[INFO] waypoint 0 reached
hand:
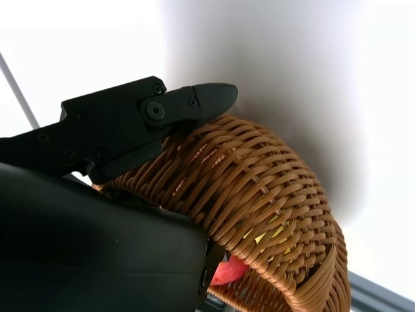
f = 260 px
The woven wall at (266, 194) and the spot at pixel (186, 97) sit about 5.3 cm from each other.
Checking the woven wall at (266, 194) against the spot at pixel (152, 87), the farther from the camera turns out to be the woven wall at (266, 194).
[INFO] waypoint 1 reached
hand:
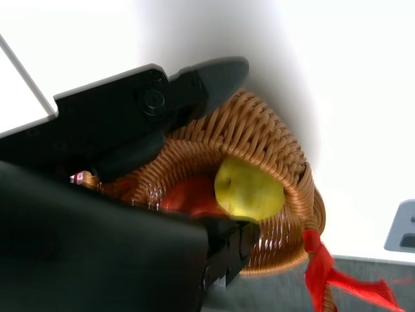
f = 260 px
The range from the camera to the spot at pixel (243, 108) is 13.2 cm.
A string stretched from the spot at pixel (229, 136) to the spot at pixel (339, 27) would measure 11.2 cm.
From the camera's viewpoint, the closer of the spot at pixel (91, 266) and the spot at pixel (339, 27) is the spot at pixel (91, 266).
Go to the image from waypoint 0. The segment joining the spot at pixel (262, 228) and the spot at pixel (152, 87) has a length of 7.2 cm.
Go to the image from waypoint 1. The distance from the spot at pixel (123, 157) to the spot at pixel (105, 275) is 3.2 cm.
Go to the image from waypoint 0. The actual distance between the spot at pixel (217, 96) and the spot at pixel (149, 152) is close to 3.7 cm.
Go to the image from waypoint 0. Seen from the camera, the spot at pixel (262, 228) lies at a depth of 10.9 cm.
